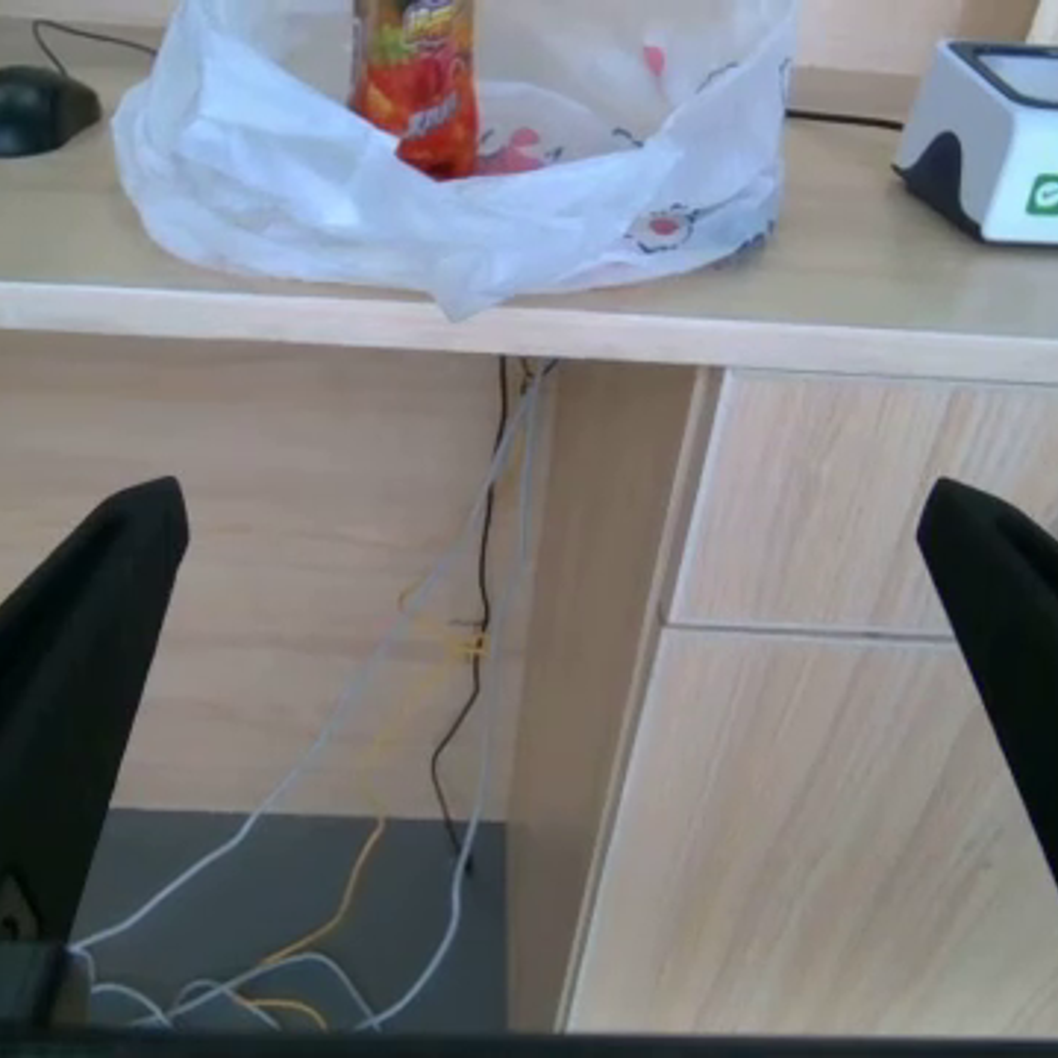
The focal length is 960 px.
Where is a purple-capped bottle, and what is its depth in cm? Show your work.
Position in the image: (418, 74)
Edge pixels: (354, 89), (474, 89)
Apparent size = 474 - 354 = 120 px
True size ~ 5.6 cm
Distance from the camera = focal length * true size / apparent size = 960 * 5.6 / 120 = 44.8 cm
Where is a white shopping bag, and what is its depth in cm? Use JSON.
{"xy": [286, 177], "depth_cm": 28.9}
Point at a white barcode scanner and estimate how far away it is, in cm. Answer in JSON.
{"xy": [1056, 148], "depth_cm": 41.9}
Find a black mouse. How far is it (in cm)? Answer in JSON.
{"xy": [22, 113], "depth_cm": 47.5}
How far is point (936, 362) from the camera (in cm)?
36.2
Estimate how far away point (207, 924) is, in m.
1.186
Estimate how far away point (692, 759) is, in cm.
52.0
